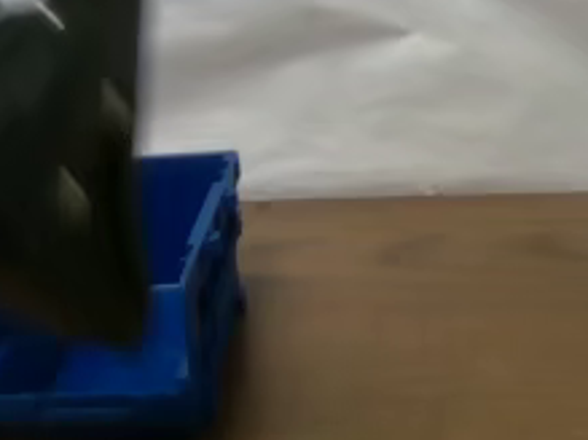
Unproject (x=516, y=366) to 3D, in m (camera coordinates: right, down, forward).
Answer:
(0.109, 0.072, 0.422)

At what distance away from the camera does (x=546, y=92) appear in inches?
21.73

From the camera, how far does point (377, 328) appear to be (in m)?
0.463

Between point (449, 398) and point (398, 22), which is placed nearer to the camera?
point (449, 398)

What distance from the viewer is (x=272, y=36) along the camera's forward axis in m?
0.545

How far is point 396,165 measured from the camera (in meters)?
0.592

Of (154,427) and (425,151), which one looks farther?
(425,151)

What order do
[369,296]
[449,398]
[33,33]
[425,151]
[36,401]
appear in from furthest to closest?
1. [425,151]
2. [369,296]
3. [449,398]
4. [36,401]
5. [33,33]

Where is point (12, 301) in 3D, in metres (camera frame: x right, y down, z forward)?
(-0.045, 0.013, 0.141)

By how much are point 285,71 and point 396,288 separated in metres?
0.154

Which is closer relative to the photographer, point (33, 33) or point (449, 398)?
point (33, 33)

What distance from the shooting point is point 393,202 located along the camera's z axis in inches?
24.08

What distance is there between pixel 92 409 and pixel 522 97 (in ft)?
1.089

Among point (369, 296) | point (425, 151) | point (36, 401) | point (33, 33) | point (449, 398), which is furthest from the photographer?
point (425, 151)

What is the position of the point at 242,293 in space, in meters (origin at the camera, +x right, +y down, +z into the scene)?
(-0.027, 0.040, 0.468)

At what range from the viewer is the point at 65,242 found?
151mm

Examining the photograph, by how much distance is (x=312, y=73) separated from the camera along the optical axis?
554 mm

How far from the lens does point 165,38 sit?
0.553 m

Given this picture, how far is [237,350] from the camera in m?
0.453

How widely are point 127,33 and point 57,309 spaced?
0.173ft

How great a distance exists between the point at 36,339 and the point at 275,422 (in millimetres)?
117

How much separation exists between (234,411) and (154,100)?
242mm

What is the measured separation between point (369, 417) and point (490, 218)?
0.738 ft
